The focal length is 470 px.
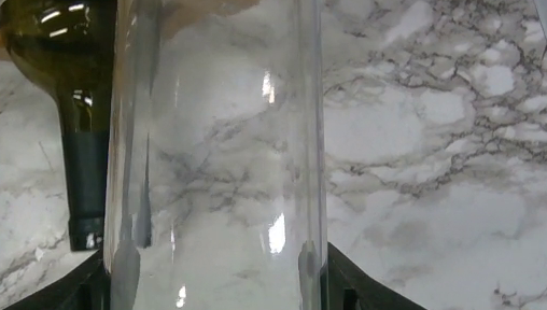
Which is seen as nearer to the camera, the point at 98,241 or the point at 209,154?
the point at 209,154

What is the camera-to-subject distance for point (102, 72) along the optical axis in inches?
8.65

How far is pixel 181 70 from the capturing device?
124 mm

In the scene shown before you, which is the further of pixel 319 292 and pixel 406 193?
pixel 406 193

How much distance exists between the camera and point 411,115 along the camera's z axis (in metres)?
0.33

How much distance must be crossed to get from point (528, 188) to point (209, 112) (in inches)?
11.20

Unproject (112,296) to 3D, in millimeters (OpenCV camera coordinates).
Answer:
(-39, 34, 109)

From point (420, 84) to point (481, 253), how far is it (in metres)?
0.12

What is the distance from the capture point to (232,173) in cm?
11.8

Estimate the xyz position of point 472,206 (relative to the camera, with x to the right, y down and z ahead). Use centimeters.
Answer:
(13.4, 3.5, 32.5)

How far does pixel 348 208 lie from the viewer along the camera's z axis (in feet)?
1.04

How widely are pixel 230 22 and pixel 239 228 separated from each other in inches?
2.19

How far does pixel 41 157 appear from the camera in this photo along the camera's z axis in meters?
0.30

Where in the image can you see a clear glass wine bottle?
(211,144)

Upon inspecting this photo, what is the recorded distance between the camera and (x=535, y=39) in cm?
34.6

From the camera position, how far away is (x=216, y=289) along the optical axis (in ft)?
0.36

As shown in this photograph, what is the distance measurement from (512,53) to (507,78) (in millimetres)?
18

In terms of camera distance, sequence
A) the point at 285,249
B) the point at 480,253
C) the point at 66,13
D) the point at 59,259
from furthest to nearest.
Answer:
the point at 480,253, the point at 59,259, the point at 66,13, the point at 285,249
